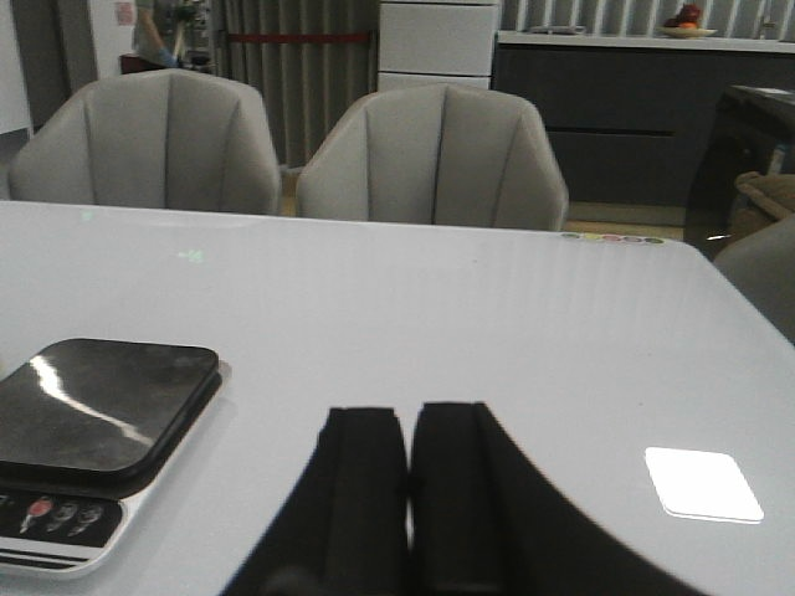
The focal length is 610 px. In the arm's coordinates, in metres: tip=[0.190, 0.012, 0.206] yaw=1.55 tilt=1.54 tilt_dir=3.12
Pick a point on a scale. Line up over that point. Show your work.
Scale: at (97, 412)
Where the gripper would land: (409, 451)
Error right in the picture: about -0.195 m
Error up in the picture: about 0.238 m
Picture right, in the arm's axes = (cos(yaw), sin(yaw)) = (cos(1.55), sin(1.55)) = (0.021, 1.000)
Picture up, in the arm's axes = (-sin(yaw), cos(yaw)) = (-1.000, 0.021)
Move = error right * picture right + error up * picture up = -0.195 * (0.021, 1.000) + 0.238 * (-1.000, 0.021) = (-0.242, -0.190) m
Target = tip + move = (0.190, 0.012) + (-0.242, -0.190) = (-0.052, -0.178) m
Length of the move = sqrt((-0.242)^2 + (-0.190)^2) = 0.308 m
Already lined up (within 0.02 m)? 0.308 >= 0.02, so no
